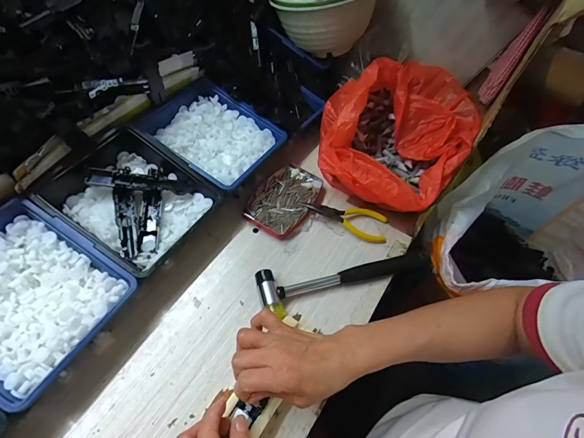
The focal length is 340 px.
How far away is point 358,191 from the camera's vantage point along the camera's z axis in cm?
46.8

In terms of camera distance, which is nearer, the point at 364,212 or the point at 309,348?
the point at 309,348

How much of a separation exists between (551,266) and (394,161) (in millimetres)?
594

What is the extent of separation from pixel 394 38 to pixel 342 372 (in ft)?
1.796

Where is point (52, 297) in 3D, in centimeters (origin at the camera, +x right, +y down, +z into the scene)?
(-24.2, 8.0, 34.2)

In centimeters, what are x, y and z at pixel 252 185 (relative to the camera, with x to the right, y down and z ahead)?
(-5.8, -4.9, 49.8)

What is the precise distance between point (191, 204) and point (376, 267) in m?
0.254

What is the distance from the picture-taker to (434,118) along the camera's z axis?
0.504 m

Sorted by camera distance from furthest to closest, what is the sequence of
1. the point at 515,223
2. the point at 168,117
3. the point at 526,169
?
the point at 515,223 → the point at 526,169 → the point at 168,117

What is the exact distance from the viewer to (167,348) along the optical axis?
370 millimetres

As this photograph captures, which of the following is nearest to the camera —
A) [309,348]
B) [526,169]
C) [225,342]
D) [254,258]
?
[309,348]

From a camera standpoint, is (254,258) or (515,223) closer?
(254,258)

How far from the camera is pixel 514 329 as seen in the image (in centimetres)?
34.2

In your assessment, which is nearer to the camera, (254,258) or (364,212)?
(254,258)

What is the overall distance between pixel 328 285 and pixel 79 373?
0.933ft

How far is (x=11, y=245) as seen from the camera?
13.81 inches

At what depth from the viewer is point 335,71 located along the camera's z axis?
1.895 ft

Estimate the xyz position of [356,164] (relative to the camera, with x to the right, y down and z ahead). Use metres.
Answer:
(0.089, -0.075, 0.465)

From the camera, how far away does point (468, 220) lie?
506 millimetres

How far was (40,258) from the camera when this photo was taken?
1.161 feet

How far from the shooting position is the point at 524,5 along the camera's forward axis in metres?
0.426

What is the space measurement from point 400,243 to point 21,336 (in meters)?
0.443

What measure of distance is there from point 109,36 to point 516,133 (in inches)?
53.50
